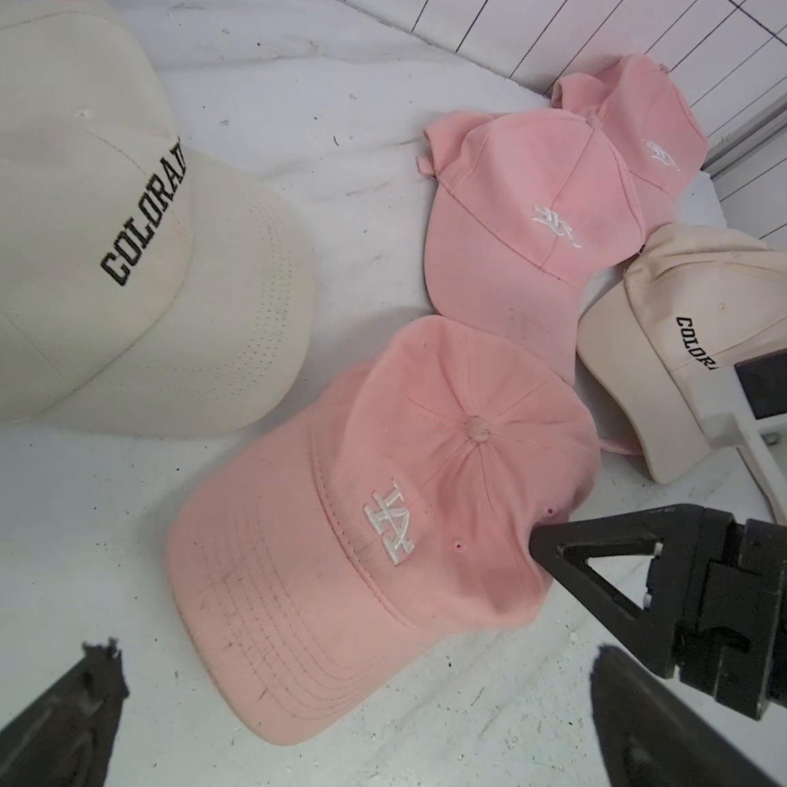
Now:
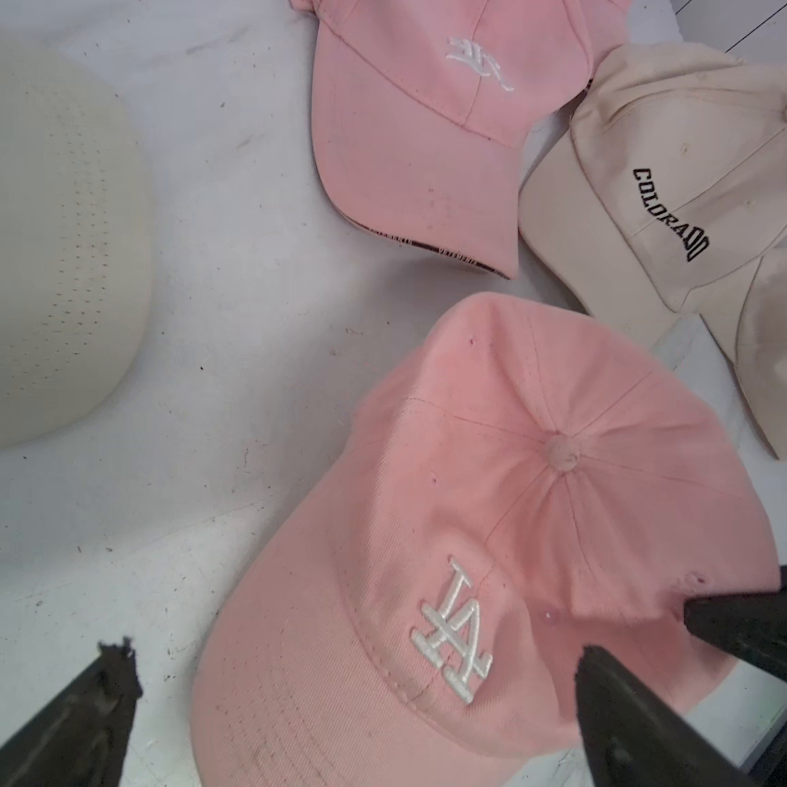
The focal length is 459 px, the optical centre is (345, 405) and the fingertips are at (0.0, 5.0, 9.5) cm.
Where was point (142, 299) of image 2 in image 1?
[301, 353]
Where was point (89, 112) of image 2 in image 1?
[285, 227]
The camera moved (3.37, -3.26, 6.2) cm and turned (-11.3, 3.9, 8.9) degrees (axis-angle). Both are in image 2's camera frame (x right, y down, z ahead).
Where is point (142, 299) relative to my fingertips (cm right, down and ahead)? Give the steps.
In image 1: (301, 353)
Lens distortion: small
Corrected for the turn = (301, 353) rotated by (11.3, -3.9, -8.9) degrees = (251, 268)
Disparity in x = 251 - 142 = 109 px
Pixels from centre = 251 - 345 = -94 px
Depth = (focal length * move right - pixels from centre * move ahead) / disparity = (459 * 3.37 - (-94) * 6.2) / 109 = (1546.83 - (-582.8)) / 109 = 2129.63 / 109 = 19.5 cm
Right of the camera: about -8.7 cm
Down from the camera: about -4.2 cm
From the fingertips = (right, down, depth) - fingertips = (-8.7, -4.2, 19.5) - (0.0, 5.0, 9.5) = (-8.7, -9.2, 10.0) cm
Between the fingers? no
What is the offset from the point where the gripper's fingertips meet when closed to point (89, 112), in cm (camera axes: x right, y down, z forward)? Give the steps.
In image 1: (285, 227)
Lens distortion: small
Corrected for the turn = (285, 227) rotated by (11.3, -3.9, -8.9) degrees = (207, 125)
Disparity in x = 207 - 89 = 118 px
Pixels from centre = 207 - 345 = -138 px
Depth = (focal length * move right - pixels from centre * move ahead) / disparity = (459 * 3.37 - (-138) * 6.2) / 118 = (1546.83 - (-855.6)) / 118 = 2402.43 / 118 = 20.4 cm
Right of the camera: about -11.4 cm
Down from the camera: about -12.2 cm
From the fingertips = (right, down, depth) - fingertips = (-11.4, -12.2, 20.4) - (0.0, 5.0, 9.5) = (-11.4, -17.2, 10.9) cm
Between the fingers? no
